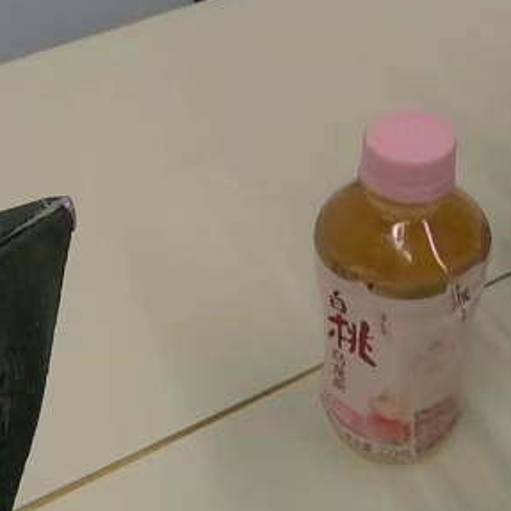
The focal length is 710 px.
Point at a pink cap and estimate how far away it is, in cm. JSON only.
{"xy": [408, 146], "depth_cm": 21.9}
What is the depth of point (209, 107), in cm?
51.6
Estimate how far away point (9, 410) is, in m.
0.08
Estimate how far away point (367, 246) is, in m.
0.23
